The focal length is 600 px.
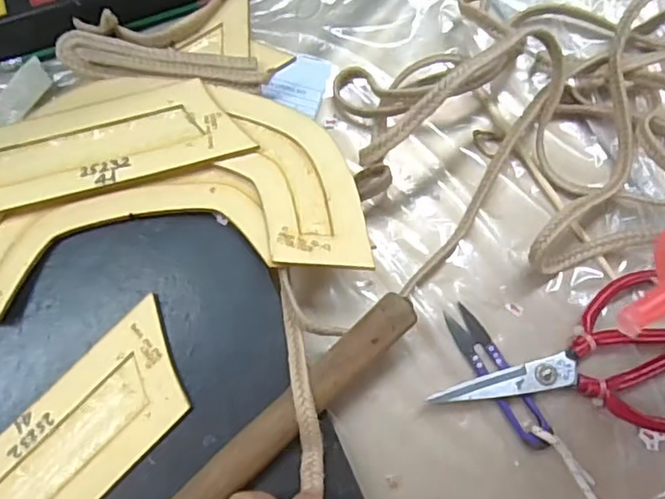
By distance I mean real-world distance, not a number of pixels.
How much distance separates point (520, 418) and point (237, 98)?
0.926ft

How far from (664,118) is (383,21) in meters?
0.216

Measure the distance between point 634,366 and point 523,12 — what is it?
27.0 cm

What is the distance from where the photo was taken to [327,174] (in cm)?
38.3

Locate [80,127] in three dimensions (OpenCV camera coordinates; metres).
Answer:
(-0.175, -0.085, 0.415)

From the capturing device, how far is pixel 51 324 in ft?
1.235

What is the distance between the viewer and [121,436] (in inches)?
14.07

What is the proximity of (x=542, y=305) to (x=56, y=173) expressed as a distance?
1.101 feet

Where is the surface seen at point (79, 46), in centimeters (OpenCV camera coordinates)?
(-18.0, -14.5, 42.7)

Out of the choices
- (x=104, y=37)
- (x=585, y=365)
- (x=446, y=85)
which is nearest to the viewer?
(x=446, y=85)

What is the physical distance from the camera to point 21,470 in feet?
1.157

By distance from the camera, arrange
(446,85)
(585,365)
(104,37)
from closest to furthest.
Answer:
(446,85), (585,365), (104,37)

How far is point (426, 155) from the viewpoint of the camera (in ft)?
1.414

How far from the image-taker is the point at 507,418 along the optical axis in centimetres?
37.9

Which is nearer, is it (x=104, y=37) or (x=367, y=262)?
(x=367, y=262)

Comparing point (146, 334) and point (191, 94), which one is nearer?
point (146, 334)

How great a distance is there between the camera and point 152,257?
387 mm

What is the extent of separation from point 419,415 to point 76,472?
0.691ft

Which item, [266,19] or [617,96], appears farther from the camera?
[266,19]

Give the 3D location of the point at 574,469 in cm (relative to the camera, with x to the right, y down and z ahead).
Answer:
(14.9, 13.5, 36.7)

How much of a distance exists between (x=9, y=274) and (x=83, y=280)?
0.044 meters

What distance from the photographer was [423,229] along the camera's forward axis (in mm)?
416

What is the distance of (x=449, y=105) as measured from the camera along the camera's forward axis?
44.0 cm
